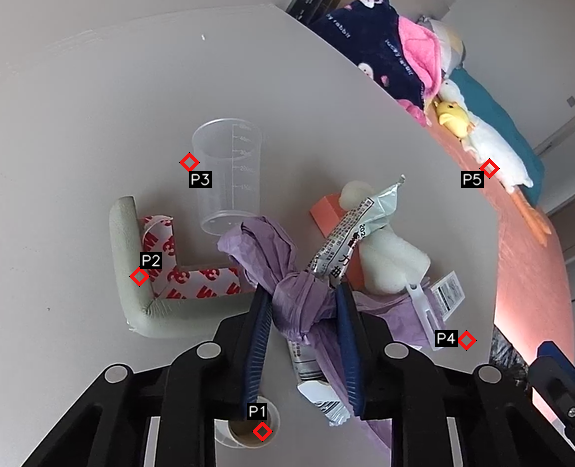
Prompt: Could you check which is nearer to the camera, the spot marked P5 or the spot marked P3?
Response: the spot marked P3

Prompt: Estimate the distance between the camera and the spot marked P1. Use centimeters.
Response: roughly 11.0 centimeters

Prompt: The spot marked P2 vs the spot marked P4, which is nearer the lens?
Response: the spot marked P2

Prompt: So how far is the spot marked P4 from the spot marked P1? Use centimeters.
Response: roughly 21.4 centimeters

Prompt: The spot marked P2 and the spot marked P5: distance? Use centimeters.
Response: roughly 173.1 centimeters

